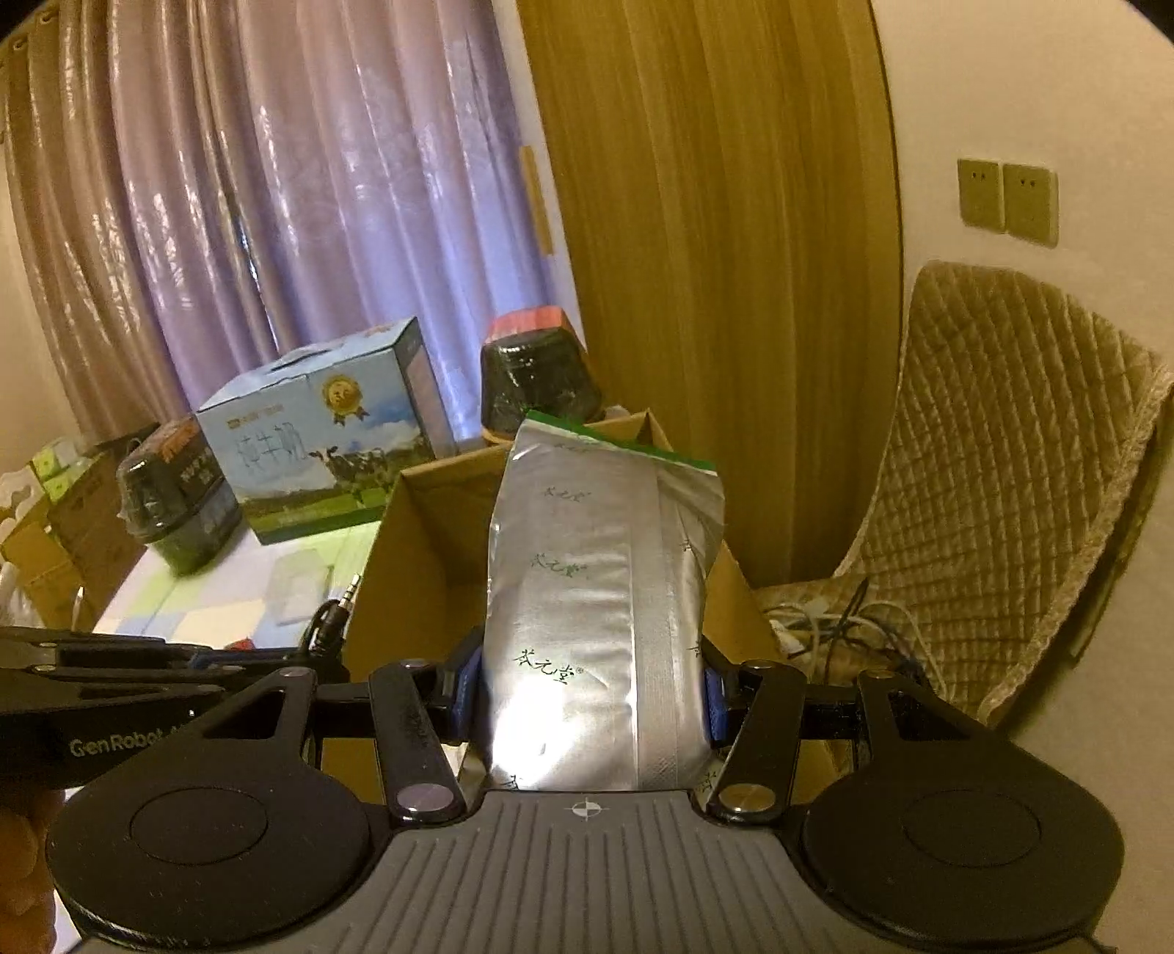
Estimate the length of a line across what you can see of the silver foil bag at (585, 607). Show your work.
Real size ≈ 4.8 cm
Edges: (488, 602), (702, 614)
Size in the image = √((702 − 488)² + (614 − 602)²) = 214 px
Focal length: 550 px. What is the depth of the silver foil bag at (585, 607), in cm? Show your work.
Depth = focal length × real size ÷ size in the image = 550 × 4.8 ÷ 214 = 12.3 cm
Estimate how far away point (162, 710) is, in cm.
9.8
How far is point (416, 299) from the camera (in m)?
1.369
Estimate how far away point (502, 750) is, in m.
0.100
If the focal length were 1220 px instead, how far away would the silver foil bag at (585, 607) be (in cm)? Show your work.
Depth = focal length × real size ÷ size in the image = 1220 × 4.8 ÷ 214 = 27.4 cm
